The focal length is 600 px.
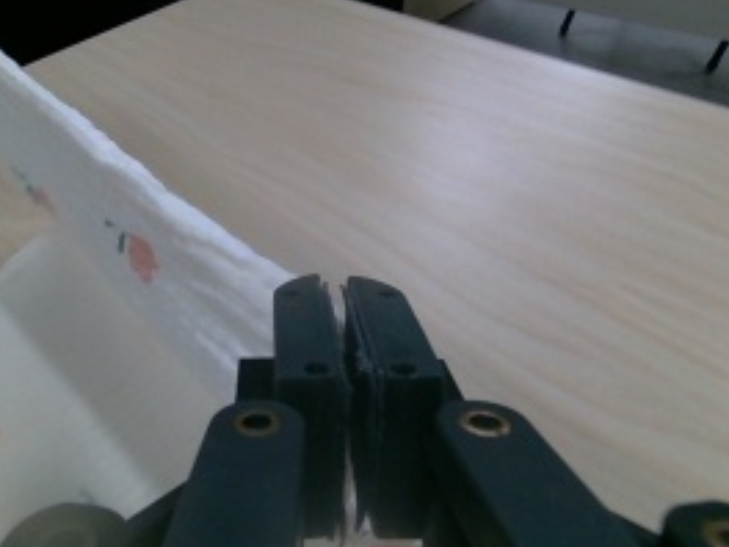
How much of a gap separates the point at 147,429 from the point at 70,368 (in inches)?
2.26

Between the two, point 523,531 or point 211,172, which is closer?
point 523,531

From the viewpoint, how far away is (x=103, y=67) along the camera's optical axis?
50.3 cm

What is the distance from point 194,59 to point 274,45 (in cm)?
6.9

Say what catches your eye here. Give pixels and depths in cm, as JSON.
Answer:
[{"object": "cloth", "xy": [98, 208], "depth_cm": 18.4}]

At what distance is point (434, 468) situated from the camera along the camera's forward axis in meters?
0.072

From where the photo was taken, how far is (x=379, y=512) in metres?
0.078

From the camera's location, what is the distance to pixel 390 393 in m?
0.077

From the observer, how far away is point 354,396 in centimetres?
8.4

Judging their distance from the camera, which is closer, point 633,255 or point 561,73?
point 633,255

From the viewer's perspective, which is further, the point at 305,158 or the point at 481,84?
the point at 481,84

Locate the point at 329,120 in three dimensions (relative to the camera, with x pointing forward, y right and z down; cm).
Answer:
(41.7, -2.5, -10.6)

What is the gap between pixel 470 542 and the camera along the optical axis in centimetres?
6.7

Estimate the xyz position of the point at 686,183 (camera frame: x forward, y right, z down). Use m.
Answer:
(0.350, 0.171, -0.048)

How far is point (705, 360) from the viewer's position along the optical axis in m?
0.266

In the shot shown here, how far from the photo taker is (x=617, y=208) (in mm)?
337

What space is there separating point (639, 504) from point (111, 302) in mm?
248

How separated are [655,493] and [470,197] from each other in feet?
0.584
